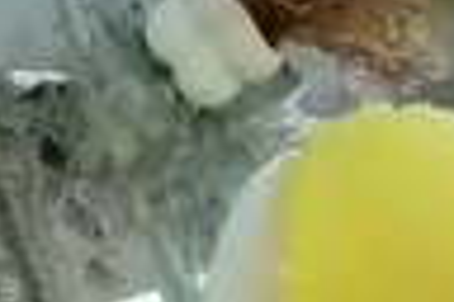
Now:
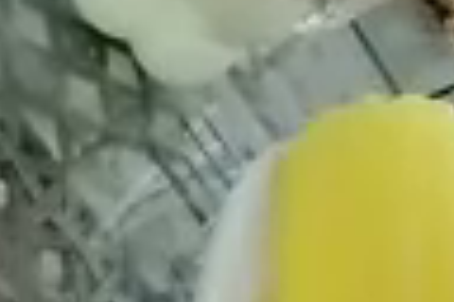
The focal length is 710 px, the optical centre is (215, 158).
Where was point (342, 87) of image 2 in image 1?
hidden
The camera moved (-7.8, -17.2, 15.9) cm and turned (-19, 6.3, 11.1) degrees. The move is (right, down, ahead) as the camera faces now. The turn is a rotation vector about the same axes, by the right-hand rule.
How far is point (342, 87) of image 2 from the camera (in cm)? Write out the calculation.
In image 1: hidden, so can't triangulate
Depth by eye ≈ 58.6 cm
